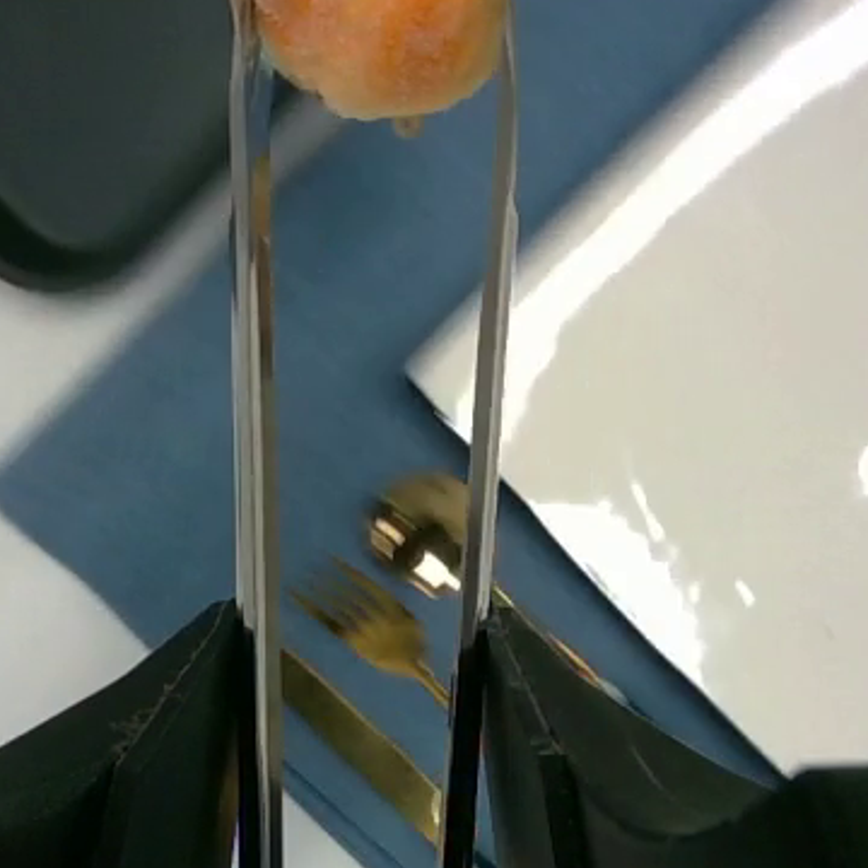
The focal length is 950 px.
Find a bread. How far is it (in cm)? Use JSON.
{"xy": [377, 15], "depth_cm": 15.6}
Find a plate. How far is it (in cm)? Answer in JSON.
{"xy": [837, 396], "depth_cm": 30.9}
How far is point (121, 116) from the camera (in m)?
0.300
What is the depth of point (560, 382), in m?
0.306
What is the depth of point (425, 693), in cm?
33.7
